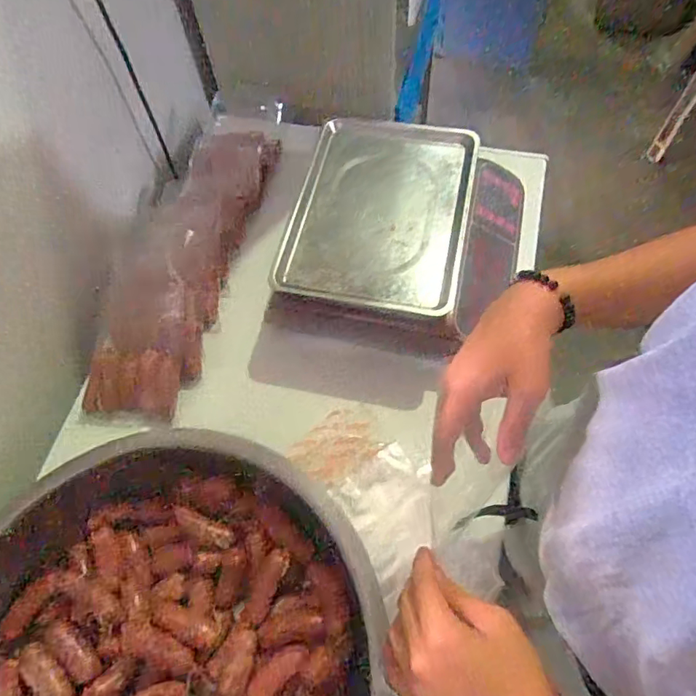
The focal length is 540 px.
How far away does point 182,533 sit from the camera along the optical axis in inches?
24.34

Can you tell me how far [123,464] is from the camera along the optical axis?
1.959 feet

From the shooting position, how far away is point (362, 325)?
0.736 metres

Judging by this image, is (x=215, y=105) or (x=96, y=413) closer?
(x=96, y=413)

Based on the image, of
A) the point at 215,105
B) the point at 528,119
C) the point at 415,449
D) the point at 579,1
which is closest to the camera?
the point at 415,449

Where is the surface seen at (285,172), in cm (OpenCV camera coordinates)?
(-10.7, -29.9, 91.3)

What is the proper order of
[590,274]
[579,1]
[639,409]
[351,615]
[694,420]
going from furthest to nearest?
[579,1], [351,615], [590,274], [639,409], [694,420]

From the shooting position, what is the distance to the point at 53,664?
57.0 centimetres

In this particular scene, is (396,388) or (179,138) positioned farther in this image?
(179,138)

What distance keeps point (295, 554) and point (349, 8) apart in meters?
0.866

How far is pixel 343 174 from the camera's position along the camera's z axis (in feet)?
2.521

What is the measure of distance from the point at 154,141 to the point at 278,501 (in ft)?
2.076

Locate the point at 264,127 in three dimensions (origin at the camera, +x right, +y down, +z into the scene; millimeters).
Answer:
(-151, -399, 970)

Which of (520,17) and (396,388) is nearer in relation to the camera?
(396,388)

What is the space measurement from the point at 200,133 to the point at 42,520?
659mm

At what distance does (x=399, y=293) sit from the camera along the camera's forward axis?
68.2 cm

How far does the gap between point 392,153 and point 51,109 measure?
482 millimetres

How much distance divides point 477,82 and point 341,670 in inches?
39.45

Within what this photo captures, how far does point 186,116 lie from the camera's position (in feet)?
2.893

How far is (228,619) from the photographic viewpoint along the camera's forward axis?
0.595 metres

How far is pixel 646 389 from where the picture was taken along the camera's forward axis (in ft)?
1.075

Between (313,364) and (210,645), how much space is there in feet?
1.150

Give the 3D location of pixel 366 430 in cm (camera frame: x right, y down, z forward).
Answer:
(2.4, 10.6, 69.1)
